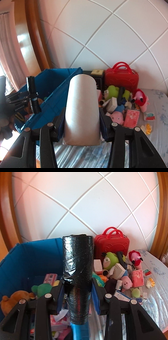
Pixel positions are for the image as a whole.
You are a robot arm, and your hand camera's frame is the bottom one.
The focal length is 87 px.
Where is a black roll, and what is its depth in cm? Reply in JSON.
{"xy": [78, 274], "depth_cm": 9.7}
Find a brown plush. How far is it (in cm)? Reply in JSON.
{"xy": [13, 298], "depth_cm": 28.2}
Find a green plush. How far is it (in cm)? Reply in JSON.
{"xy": [41, 288], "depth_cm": 36.4}
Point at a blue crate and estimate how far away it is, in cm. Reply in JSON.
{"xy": [21, 259], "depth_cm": 49.0}
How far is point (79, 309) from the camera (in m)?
0.11
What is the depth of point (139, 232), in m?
0.77
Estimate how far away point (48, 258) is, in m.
0.57
